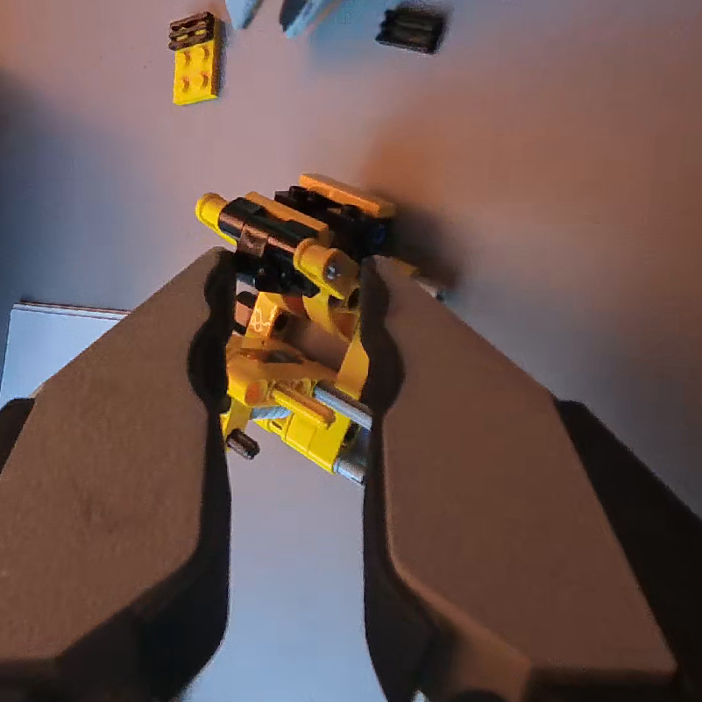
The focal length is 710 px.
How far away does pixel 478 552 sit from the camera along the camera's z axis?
0.076 metres

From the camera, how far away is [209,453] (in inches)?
3.35

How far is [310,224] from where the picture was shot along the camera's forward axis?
149 millimetres

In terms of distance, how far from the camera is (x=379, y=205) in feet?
0.536

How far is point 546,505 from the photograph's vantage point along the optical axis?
82 mm

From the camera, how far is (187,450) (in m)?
0.086

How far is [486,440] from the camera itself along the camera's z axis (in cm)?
9.0

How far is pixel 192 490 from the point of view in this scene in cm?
8.0
